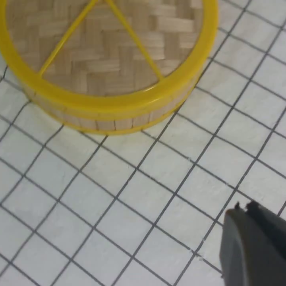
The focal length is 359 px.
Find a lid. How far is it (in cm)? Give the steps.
Location: (105, 44)
Edge pixels: (9, 67), (203, 67)
Size in the image = 203 - 9 = 194 px
Actual size: about 18.5 cm
Depth = focal length * actual size / size in the image = 359 * 18.5 / 194 = 34.2 cm
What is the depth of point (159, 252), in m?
0.366
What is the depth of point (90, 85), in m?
0.332
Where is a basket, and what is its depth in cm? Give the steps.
Location: (101, 120)
Edge pixels: (9, 67), (203, 67)
Size in the image = 203 - 9 = 194 px
Actual size: about 18.6 cm
Depth = focal length * actual size / size in the image = 359 * 18.6 / 194 = 34.4 cm
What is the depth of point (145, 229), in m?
0.373
